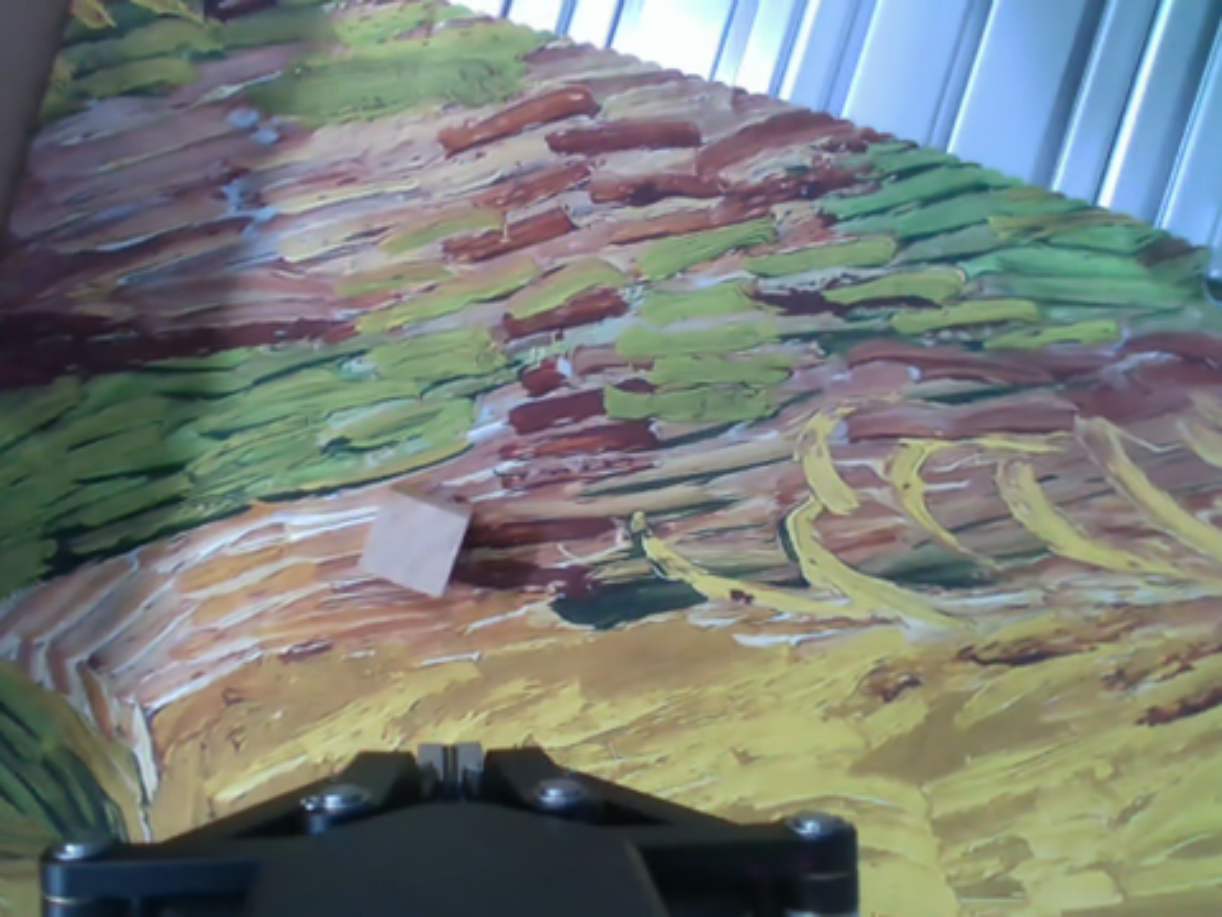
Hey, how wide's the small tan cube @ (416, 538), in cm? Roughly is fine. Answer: 3 cm
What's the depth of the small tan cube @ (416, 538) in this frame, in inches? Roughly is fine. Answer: 15 in
